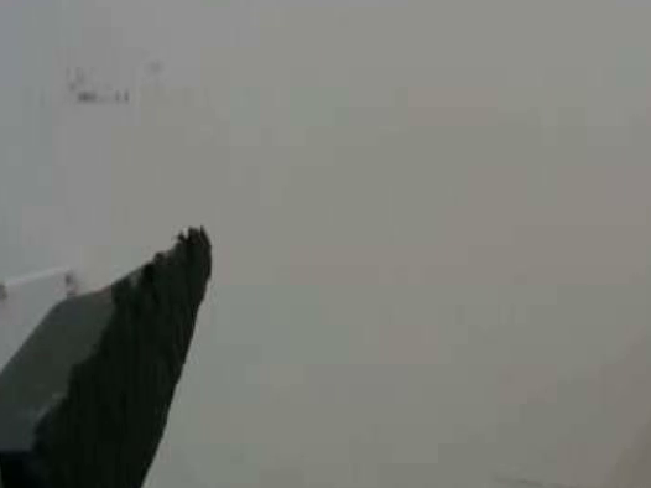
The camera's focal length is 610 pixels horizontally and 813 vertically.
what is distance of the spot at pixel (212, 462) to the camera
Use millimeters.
1120

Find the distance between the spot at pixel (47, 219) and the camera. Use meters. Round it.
1.21

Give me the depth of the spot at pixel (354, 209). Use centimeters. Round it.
97

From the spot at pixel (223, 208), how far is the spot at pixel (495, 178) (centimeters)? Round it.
46

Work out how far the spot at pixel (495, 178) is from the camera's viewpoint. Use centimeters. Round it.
88

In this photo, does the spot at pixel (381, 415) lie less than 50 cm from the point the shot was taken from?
No

